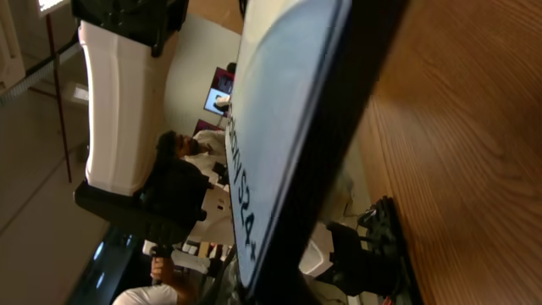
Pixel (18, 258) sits 130.5 inches from the camera.
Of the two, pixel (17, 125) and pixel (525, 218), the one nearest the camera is pixel (525, 218).
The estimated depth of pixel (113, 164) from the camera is 10.9 inches.
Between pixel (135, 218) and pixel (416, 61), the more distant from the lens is pixel (416, 61).
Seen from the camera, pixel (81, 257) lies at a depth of 147.4 inches.
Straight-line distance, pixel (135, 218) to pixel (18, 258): 171.5 inches.
